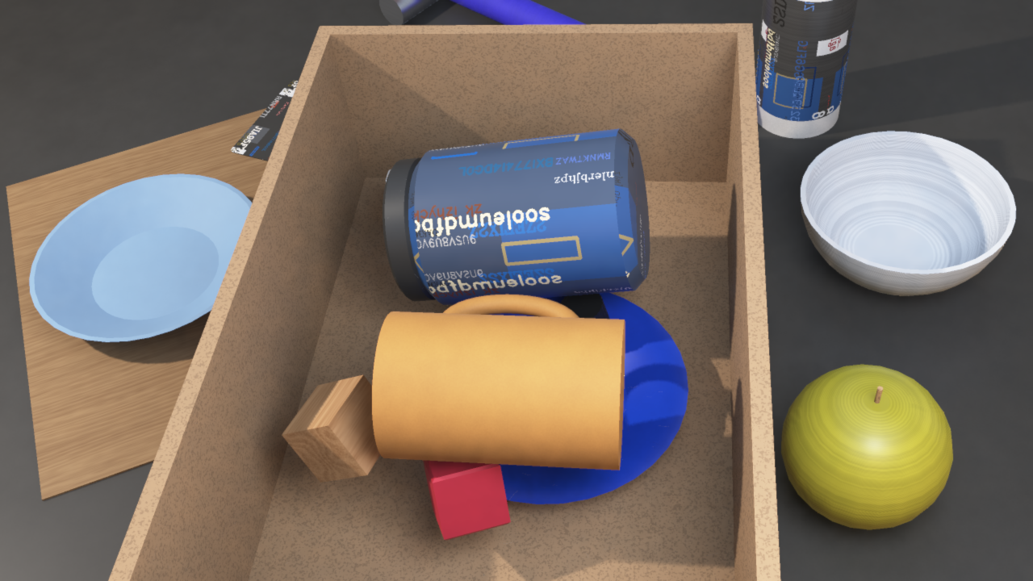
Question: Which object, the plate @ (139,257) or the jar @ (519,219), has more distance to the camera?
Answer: The plate.

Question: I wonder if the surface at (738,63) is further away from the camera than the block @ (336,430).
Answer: Yes.

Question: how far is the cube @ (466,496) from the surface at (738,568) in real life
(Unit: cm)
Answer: 13.1 cm.

